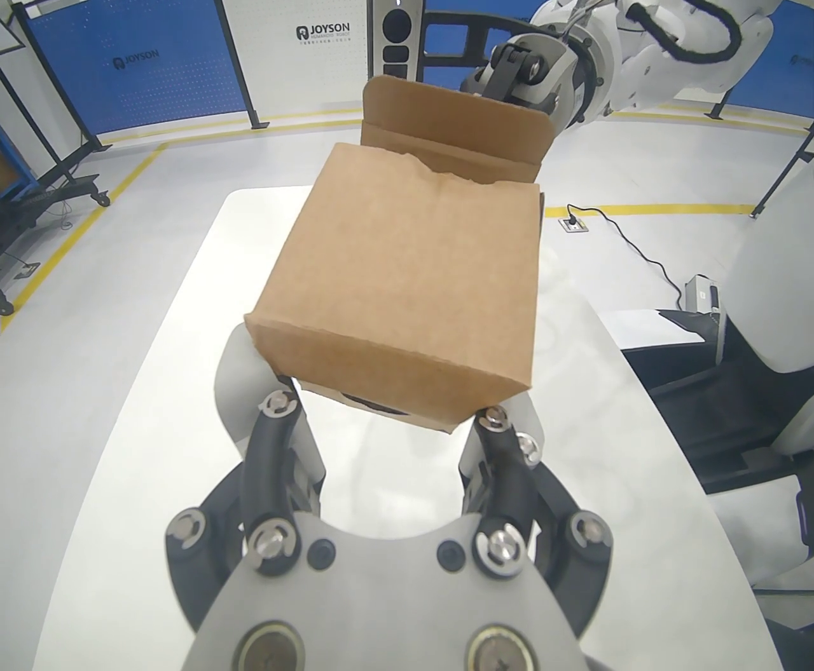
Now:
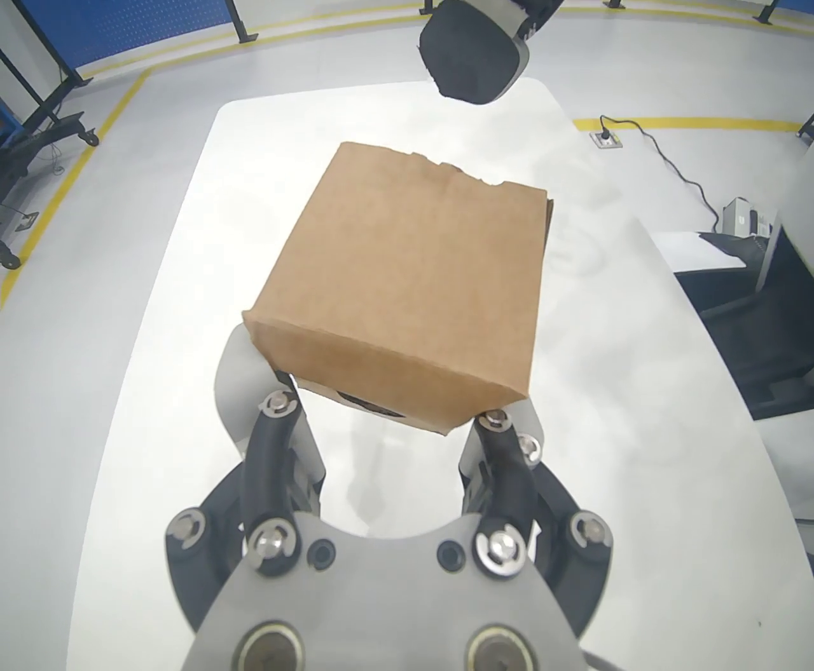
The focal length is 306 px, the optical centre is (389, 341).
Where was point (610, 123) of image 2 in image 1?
[577, 211]
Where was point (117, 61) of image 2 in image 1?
[137, 133]
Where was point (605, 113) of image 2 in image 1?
[571, 202]
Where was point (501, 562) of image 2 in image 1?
on the gripper
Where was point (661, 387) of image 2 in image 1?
[615, 461]
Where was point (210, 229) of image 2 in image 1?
[210, 301]
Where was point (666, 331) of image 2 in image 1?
[617, 407]
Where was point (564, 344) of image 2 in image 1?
hidden
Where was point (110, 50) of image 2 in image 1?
[132, 123]
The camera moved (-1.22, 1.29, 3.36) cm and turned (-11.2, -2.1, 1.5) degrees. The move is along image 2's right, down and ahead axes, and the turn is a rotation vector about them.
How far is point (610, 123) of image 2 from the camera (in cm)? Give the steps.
Match in image 1: (577, 211)
Lens distortion: too large to triangulate
Estimated depth ≈ 143.7 cm
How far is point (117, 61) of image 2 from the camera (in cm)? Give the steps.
Match in image 1: (137, 133)
Lens distortion: too large to triangulate
Estimated depth ≈ 225.5 cm
